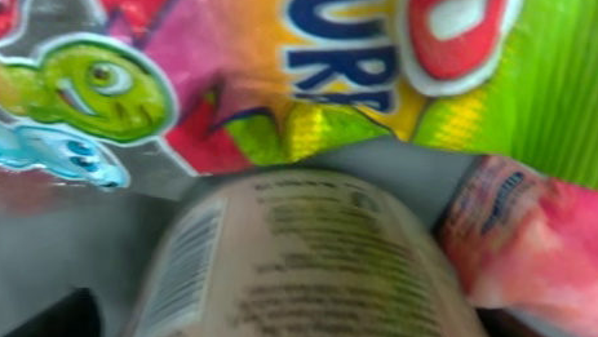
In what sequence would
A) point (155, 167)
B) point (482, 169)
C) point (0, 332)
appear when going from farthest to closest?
point (0, 332)
point (482, 169)
point (155, 167)

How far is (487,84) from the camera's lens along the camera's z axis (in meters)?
0.07

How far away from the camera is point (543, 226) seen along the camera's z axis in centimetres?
7.3

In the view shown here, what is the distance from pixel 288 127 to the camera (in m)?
0.07

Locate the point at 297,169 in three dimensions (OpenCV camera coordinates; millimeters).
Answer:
(0, 0, 85)

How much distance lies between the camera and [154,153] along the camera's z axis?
0.06 meters

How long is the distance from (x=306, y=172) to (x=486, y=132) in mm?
33

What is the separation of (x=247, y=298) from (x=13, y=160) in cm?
4.6

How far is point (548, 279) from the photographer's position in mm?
74

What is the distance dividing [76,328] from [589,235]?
9.2 centimetres

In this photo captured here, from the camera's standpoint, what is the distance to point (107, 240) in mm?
98

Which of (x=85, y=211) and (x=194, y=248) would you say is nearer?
(x=194, y=248)

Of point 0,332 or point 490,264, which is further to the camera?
point 0,332

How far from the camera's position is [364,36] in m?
0.05

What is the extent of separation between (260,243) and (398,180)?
39 mm

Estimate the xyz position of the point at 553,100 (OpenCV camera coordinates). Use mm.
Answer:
(40, -11, 68)

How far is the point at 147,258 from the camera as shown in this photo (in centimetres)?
10.1

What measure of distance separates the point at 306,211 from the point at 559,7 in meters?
0.05

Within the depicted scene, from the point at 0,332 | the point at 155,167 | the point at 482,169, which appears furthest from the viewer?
the point at 0,332

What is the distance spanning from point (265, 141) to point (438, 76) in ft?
0.09

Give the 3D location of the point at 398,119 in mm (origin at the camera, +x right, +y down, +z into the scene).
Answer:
(15, -8, 65)

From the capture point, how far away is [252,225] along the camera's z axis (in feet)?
0.23

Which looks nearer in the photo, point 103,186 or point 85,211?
point 103,186
